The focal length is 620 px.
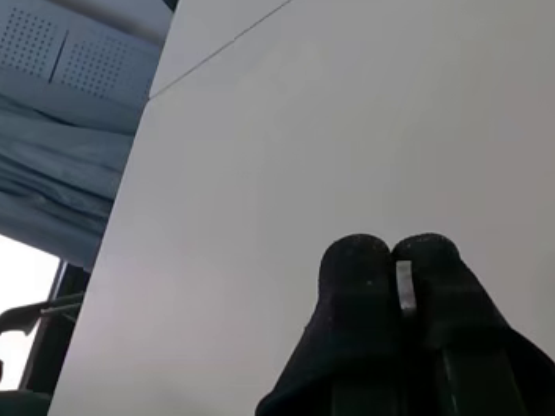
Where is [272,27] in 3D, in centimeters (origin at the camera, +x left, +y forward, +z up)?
(0.2, 38.9, 11.2)

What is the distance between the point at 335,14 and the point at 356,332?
26.6 cm

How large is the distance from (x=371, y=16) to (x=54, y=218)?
1293mm

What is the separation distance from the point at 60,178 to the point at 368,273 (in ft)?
4.68

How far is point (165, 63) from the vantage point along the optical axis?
67.1cm

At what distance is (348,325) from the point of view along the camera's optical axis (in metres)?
0.07

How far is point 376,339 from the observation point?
6.6 centimetres

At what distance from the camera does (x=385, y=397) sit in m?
0.06

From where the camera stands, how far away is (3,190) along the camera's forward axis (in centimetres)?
141.7

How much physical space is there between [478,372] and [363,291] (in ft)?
0.06

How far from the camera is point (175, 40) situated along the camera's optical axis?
664 mm

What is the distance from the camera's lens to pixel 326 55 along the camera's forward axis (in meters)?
0.30

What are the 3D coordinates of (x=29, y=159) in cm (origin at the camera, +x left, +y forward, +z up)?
(54.1, 140.2, 10.6)

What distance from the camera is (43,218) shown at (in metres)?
1.43

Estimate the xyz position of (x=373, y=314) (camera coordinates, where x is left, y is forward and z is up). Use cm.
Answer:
(-1.1, 7.1, -1.2)

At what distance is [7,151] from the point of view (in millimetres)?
1394
